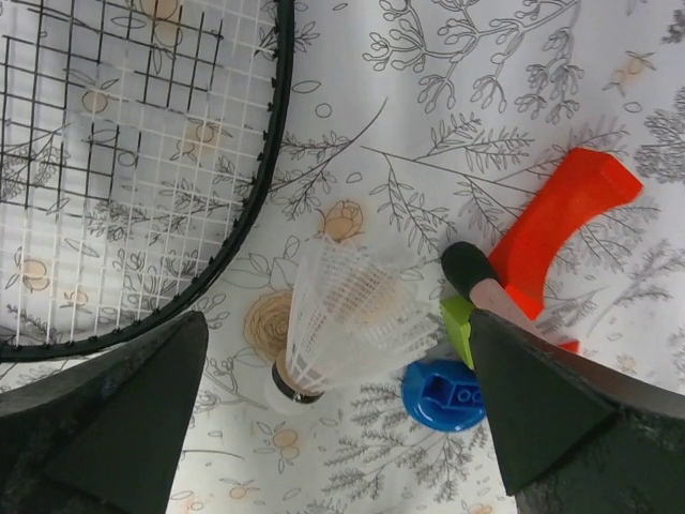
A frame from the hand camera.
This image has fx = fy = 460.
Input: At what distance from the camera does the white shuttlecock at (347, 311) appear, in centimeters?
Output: 21.7
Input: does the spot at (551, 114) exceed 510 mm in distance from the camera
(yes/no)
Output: no
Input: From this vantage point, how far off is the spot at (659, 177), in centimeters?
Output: 22.7
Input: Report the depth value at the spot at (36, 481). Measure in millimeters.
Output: 66
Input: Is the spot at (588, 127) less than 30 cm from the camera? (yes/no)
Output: yes
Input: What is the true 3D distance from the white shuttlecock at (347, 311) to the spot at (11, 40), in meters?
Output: 0.164
